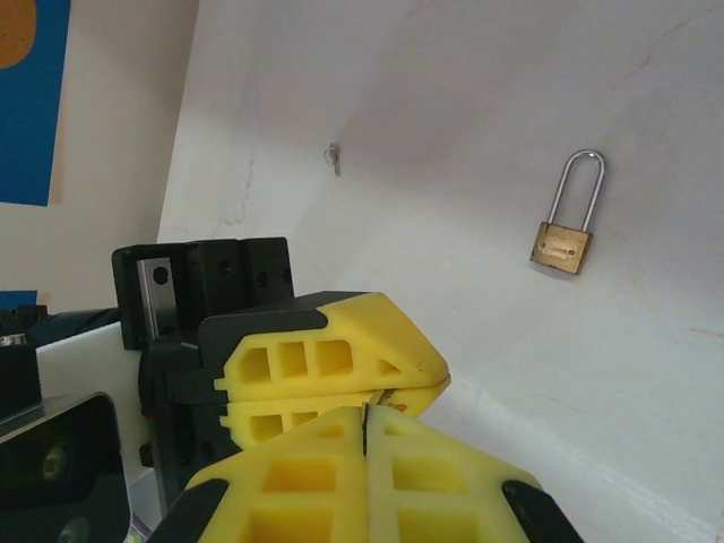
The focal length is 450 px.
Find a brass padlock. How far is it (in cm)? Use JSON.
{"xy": [561, 248], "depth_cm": 26.5}
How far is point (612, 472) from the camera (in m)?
0.26
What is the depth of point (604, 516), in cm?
25.8
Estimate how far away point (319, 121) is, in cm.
42.3
